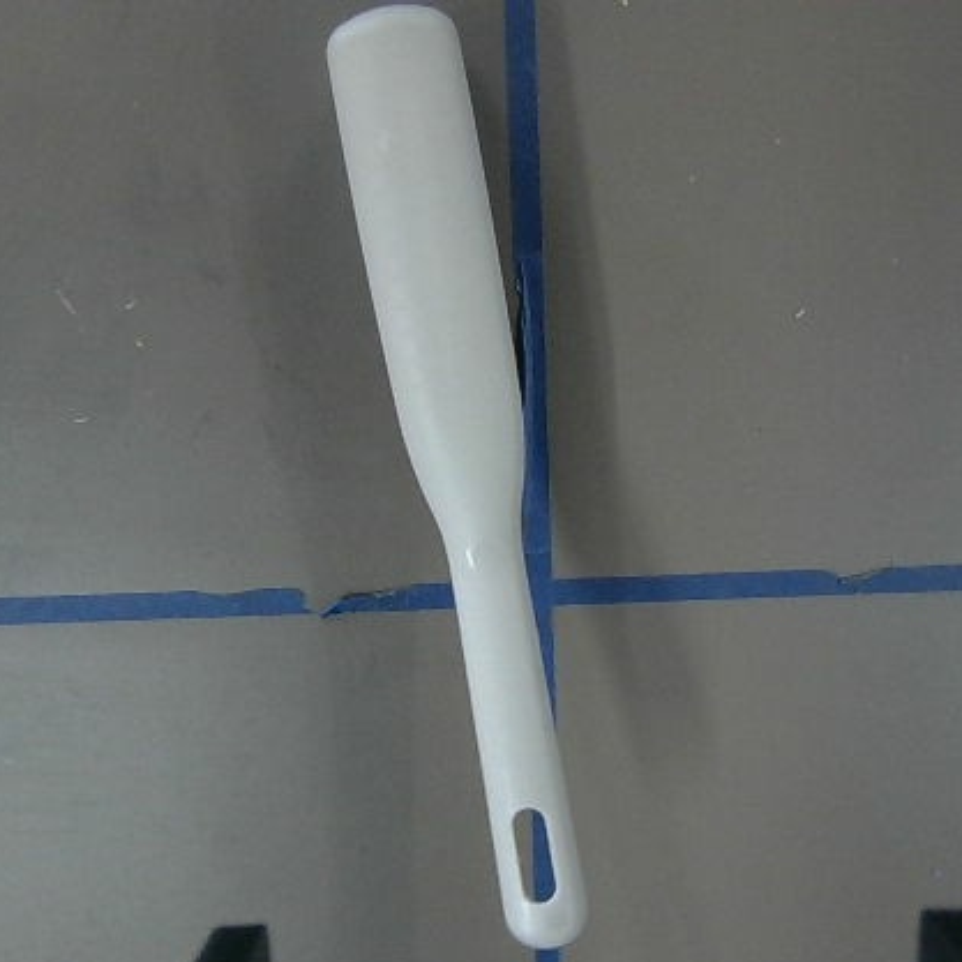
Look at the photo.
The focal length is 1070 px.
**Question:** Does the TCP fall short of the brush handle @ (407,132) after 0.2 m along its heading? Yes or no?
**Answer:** no

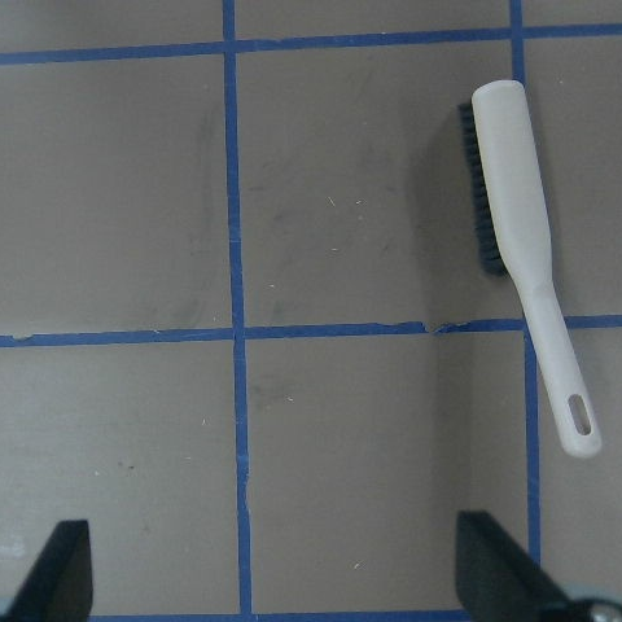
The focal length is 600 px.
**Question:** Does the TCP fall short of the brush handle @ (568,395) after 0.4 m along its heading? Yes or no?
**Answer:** no

